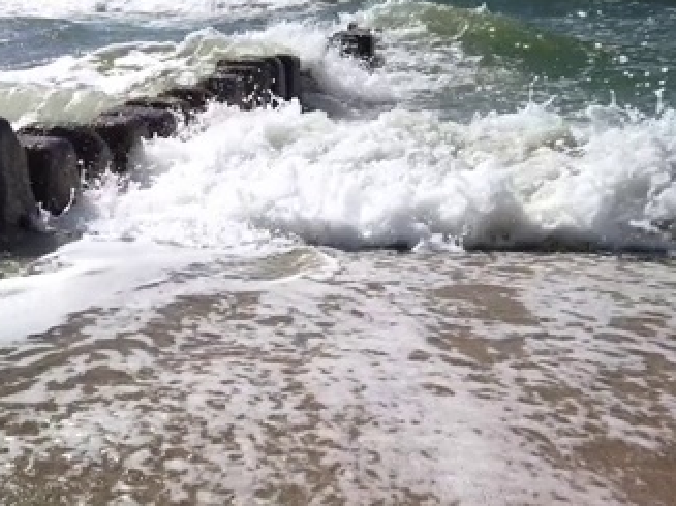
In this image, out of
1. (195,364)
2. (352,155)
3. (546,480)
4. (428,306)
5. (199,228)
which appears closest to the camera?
(546,480)

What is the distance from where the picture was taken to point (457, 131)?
19.9ft

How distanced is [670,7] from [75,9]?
15145mm

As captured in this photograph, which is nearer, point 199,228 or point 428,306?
point 428,306

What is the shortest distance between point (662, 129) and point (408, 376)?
3.35m

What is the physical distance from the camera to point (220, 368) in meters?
2.87

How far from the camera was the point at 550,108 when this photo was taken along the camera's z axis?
359 inches

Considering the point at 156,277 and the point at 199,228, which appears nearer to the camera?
the point at 156,277

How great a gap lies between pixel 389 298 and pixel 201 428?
1.30 meters

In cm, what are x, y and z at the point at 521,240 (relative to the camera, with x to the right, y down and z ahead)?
(84, -5, 460)

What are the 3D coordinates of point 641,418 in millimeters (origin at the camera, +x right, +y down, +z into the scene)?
(789, 431, 2593)

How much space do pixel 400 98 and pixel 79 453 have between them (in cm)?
784

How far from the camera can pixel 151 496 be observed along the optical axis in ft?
6.95

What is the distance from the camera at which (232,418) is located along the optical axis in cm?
254

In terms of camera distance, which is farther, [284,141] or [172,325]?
[284,141]

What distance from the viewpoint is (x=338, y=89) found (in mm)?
10203

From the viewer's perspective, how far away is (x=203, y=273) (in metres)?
3.87

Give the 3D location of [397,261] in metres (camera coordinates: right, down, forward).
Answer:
(0.25, 0.04, 4.21)

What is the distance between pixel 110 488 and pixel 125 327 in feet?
3.65

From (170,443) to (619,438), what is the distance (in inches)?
43.8

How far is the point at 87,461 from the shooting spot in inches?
89.5

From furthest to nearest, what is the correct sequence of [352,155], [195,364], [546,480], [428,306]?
[352,155]
[428,306]
[195,364]
[546,480]

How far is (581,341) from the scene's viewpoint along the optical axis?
10.4 feet
